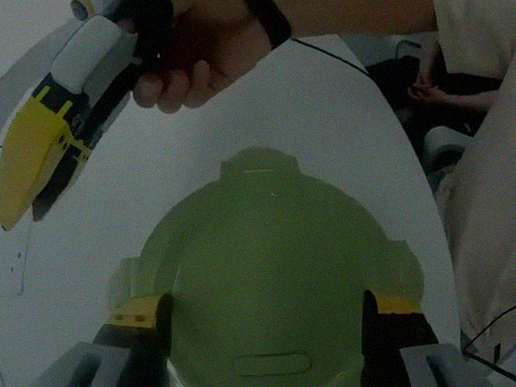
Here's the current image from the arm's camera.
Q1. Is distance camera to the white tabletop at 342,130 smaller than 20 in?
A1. Yep

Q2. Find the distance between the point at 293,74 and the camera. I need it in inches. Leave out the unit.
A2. 12.8

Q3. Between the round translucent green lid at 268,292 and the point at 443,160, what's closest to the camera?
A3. round translucent green lid at 268,292

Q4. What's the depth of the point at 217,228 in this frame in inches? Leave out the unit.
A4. 5.0

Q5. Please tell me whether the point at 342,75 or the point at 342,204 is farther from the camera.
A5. point at 342,75

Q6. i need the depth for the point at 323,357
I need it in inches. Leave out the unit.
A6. 3.8

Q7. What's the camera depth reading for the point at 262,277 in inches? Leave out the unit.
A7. 4.6

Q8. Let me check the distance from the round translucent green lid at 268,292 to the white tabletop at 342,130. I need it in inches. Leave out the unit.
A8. 8.9

